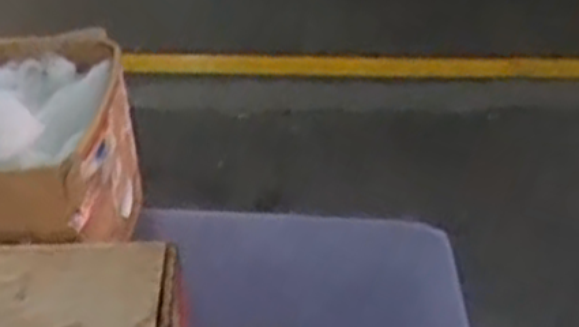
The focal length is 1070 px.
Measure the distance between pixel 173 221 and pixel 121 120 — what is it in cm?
15.4

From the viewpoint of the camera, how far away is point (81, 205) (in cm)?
94.1

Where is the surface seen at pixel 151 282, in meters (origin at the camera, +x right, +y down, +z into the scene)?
(-0.116, 0.101, 0.896)

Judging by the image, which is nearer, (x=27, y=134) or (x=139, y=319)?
(x=139, y=319)

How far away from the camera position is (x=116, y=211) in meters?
1.06

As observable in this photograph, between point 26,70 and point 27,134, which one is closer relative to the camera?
point 27,134

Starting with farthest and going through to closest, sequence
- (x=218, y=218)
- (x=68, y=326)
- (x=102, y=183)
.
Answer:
(x=218, y=218) > (x=102, y=183) > (x=68, y=326)

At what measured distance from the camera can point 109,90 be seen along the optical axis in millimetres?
1077

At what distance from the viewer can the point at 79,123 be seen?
1.09 meters

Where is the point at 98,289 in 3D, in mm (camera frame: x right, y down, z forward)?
(-159, 105, 883)

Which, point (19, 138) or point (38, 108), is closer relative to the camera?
point (19, 138)

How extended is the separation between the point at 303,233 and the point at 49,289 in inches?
12.93

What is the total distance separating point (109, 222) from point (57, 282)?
0.16m

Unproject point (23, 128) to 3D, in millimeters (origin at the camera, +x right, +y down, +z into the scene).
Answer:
(-245, -32, 971)

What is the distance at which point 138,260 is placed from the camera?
0.91m

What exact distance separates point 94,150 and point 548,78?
80.82 inches

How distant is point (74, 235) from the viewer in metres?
0.95

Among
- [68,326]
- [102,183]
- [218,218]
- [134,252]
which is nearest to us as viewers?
[68,326]

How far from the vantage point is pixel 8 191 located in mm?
923

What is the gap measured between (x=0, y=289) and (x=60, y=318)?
7.7 centimetres

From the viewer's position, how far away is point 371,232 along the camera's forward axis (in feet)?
3.71

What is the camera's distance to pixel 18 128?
3.185 ft

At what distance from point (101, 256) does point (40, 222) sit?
0.07 metres
